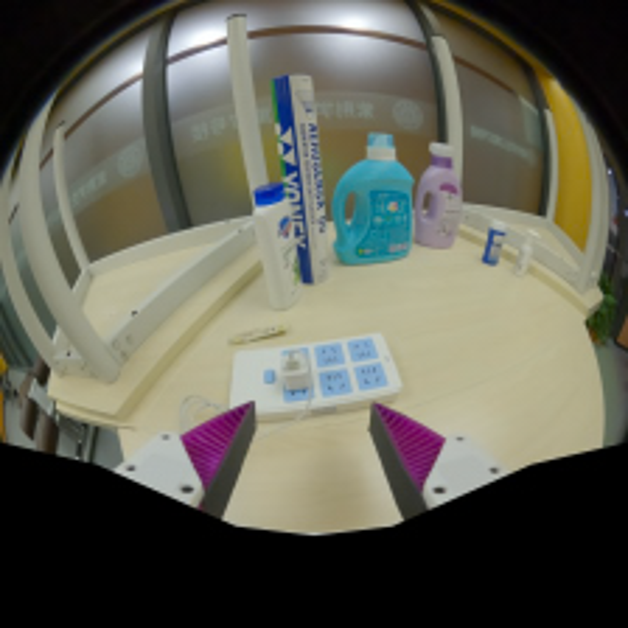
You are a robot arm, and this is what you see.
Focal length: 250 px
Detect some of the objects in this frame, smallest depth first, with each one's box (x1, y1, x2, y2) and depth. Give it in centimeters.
white charger plug: [280, 350, 311, 390], 25.4 cm
white power strip: [230, 334, 401, 418], 28.6 cm
white bottle blue cap: [255, 182, 286, 207], 30.9 cm
small white bottle: [255, 182, 303, 311], 34.2 cm
white bottle blue cap: [367, 132, 395, 160], 37.7 cm
beige utility knife: [230, 325, 289, 345], 37.8 cm
small blue bottle: [482, 219, 507, 266], 43.4 cm
blue detergent bottle: [331, 132, 415, 264], 46.9 cm
purple detergent bottle: [415, 143, 463, 250], 48.4 cm

